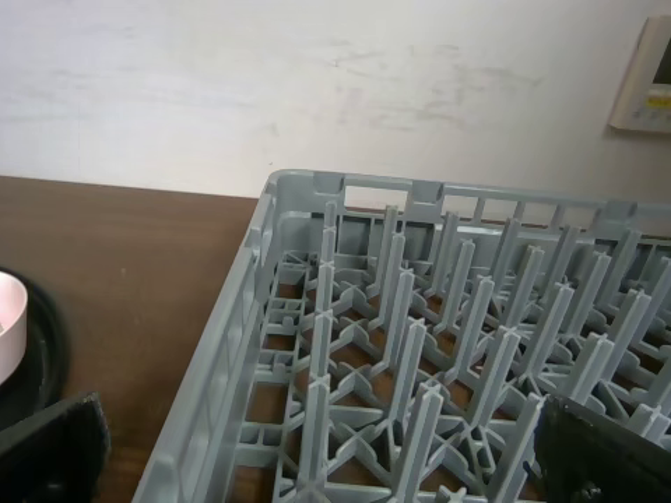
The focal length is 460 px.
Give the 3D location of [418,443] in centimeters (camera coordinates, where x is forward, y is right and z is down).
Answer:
(22.4, 4.1, 9.5)

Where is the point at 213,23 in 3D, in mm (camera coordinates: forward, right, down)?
(526, -144, -269)

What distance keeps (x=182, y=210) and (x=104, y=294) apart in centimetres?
19.5

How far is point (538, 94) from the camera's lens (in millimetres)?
560

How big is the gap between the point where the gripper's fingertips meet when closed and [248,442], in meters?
0.197

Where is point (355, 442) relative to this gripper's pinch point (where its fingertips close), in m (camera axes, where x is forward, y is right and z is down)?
(0.170, 0.015, 0.077)

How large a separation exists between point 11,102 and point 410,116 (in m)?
0.519

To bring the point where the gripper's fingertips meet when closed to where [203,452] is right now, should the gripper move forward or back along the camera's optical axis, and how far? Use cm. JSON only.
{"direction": "forward", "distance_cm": 9.6}

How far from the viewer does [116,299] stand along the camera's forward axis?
40.4 cm

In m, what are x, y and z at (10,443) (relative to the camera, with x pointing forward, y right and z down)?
(0.067, -0.049, 0.029)

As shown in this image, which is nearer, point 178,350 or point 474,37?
point 178,350

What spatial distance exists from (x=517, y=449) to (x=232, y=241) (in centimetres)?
37.3

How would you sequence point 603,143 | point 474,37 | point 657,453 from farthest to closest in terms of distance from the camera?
point 603,143
point 474,37
point 657,453

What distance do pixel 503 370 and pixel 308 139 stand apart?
408 mm

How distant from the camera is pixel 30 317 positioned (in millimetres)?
351

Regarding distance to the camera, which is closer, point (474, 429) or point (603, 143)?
point (474, 429)

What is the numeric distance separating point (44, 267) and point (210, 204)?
8.62 inches

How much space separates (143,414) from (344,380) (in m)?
0.137

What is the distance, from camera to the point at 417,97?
563 millimetres

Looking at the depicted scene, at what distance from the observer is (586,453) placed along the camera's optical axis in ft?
0.261

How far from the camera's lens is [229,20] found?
524 millimetres

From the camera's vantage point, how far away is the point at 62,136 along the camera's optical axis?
1.951ft

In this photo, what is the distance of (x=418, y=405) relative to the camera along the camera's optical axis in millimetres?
218

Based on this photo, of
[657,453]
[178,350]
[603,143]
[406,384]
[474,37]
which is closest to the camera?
[657,453]

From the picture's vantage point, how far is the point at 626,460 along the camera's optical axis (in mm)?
70

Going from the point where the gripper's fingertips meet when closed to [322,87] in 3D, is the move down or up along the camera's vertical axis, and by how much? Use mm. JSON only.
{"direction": "up", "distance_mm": 237}

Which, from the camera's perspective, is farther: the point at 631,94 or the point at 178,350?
the point at 631,94
